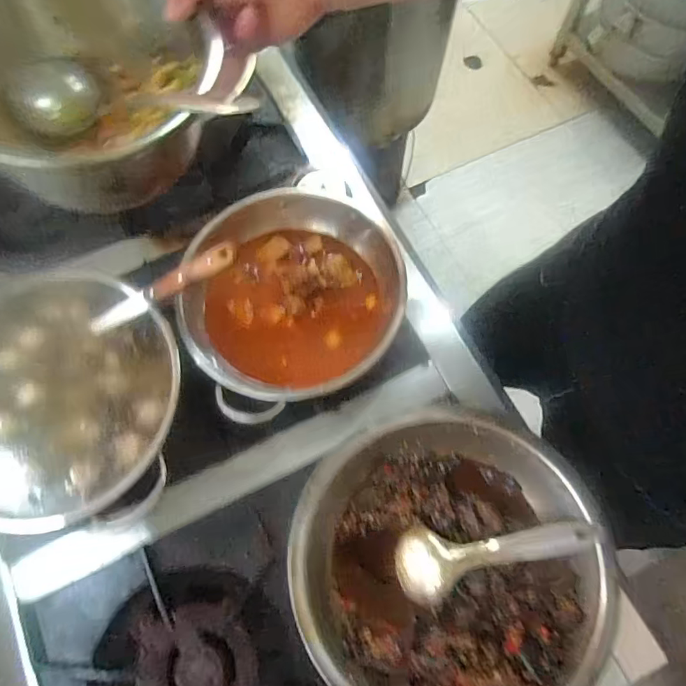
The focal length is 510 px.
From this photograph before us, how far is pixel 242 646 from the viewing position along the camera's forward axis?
553 mm

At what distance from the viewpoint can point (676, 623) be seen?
1.247 m

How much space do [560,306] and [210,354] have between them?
0.451 meters

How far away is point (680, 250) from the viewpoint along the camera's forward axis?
0.571 meters

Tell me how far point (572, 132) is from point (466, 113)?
0.380 meters

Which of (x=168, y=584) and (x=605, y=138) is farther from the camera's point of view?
(x=605, y=138)

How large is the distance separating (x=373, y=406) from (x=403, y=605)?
0.219 meters

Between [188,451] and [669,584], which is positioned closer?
[188,451]

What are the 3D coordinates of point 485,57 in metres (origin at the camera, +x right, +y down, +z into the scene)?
(0.483, -0.969, 1.802)

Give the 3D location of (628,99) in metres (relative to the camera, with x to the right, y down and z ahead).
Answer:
(0.919, -0.783, 1.718)

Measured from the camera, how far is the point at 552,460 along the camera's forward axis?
523 mm

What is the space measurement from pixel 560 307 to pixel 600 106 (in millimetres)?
1505

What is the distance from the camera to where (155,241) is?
71.3cm

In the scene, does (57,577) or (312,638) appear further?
(57,577)

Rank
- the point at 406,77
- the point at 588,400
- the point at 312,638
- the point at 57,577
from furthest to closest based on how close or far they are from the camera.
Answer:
1. the point at 406,77
2. the point at 588,400
3. the point at 57,577
4. the point at 312,638

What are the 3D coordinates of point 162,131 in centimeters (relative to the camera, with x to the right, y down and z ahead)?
(-12.4, -14.3, 35.2)

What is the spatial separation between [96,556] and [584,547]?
522 millimetres

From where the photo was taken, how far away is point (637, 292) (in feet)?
2.066

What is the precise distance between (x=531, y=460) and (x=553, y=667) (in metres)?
0.188

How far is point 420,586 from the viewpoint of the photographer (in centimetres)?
51.9

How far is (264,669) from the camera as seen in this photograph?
53.4cm

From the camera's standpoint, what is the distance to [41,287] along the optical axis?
645 millimetres

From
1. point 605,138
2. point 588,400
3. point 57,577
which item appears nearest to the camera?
point 57,577
